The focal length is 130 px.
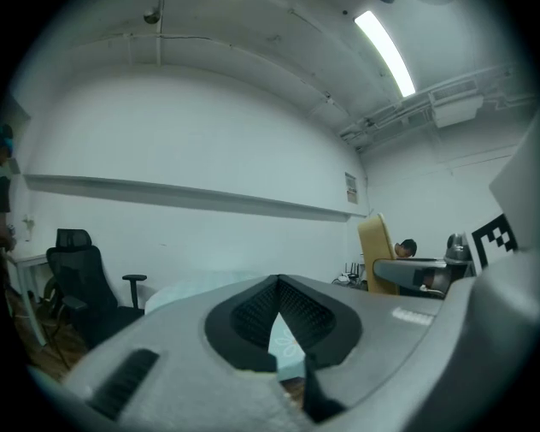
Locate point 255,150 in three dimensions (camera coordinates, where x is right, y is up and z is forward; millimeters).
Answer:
(-148, 687, 1253)

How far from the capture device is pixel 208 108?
40.62 inches

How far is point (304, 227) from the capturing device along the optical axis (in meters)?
1.67

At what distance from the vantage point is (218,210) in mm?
1179

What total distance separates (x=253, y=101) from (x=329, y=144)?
4.575ft

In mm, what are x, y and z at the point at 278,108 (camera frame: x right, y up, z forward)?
(120, 1490, 1471)

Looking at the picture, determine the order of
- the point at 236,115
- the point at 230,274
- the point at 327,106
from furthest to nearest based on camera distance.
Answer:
the point at 327,106 → the point at 236,115 → the point at 230,274

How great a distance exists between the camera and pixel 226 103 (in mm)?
1127

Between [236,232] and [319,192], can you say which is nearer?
[236,232]

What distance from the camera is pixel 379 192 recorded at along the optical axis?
7.196 ft

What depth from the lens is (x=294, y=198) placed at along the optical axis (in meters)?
1.43

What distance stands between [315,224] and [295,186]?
67.0 cm

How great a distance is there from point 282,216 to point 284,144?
0.89 metres

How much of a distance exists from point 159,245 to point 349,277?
97.22 inches

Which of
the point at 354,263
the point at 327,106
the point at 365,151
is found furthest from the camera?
the point at 365,151

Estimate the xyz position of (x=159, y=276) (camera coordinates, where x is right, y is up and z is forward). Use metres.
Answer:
(-0.953, -0.524, 0.854)

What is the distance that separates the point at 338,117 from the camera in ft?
5.59

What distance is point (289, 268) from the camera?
4.887 ft

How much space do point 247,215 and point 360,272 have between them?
8.215 ft

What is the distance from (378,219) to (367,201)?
3.00 meters

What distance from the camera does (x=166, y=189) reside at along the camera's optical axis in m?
0.96

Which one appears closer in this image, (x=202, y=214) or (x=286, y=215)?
(x=202, y=214)
